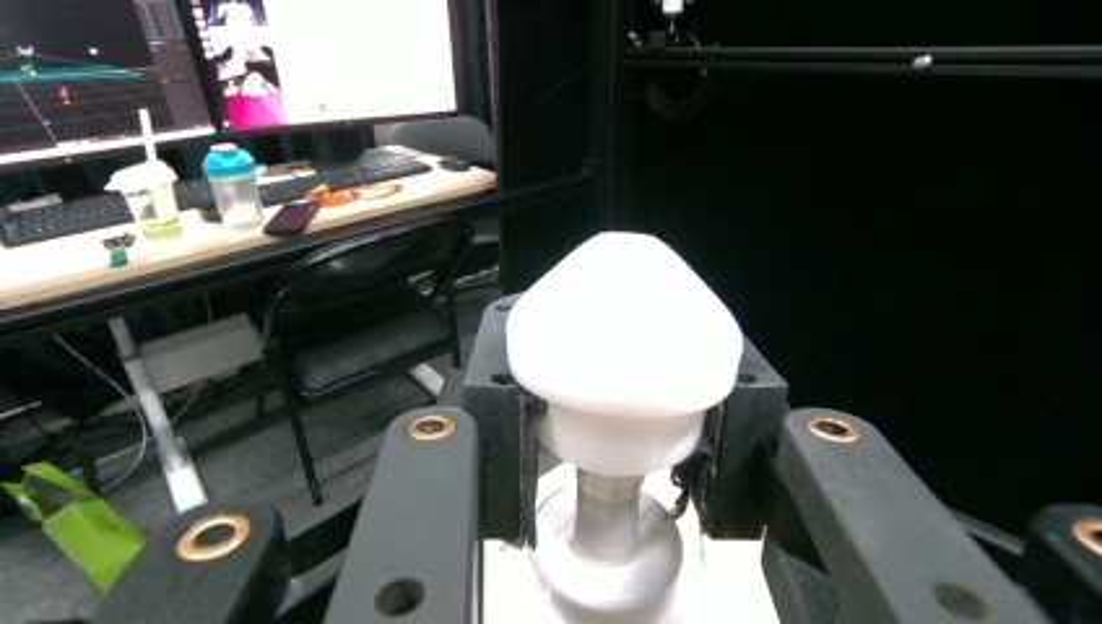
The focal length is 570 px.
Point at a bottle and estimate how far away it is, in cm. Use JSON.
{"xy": [227, 162], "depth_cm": 104.4}
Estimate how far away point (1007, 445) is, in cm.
107.7
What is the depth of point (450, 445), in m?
0.07
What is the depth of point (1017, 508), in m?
1.11
